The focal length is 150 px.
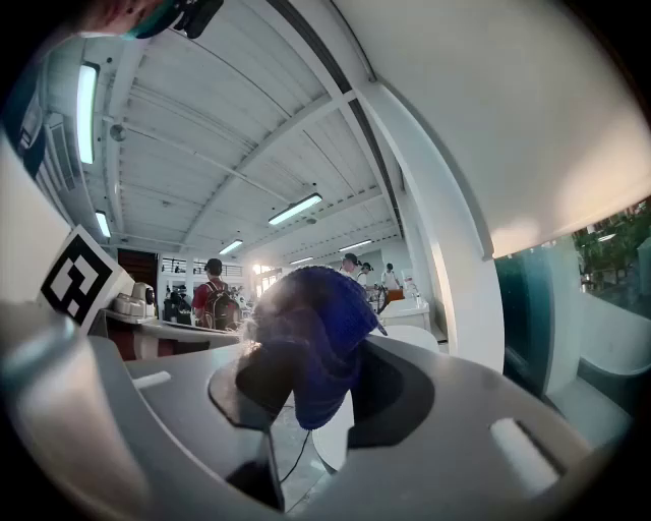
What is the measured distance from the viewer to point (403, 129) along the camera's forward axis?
59.9 centimetres

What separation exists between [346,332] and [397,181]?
2.676 meters

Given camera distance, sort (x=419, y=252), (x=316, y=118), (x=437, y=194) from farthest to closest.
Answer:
(x=419, y=252) > (x=316, y=118) > (x=437, y=194)

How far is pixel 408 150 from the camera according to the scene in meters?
0.587

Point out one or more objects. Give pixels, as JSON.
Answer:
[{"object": "cloth", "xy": [310, 337]}]

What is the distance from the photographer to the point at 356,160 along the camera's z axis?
1.943m

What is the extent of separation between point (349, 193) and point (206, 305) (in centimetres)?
273.7

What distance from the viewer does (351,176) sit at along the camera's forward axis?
89.29 inches

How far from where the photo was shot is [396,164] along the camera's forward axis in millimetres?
1817

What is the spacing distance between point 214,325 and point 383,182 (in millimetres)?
2906

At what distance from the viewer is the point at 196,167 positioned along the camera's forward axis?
1515 millimetres

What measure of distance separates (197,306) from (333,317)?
174.2cm

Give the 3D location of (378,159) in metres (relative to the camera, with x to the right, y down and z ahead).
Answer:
(0.726, -1.341, 1.808)

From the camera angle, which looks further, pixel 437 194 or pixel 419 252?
pixel 419 252

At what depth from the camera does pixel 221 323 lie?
124.8 centimetres

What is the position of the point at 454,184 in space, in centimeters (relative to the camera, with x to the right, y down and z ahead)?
(51.1, -29.2, 46.9)

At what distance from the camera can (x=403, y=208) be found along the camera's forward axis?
2152mm

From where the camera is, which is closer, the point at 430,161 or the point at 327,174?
the point at 430,161
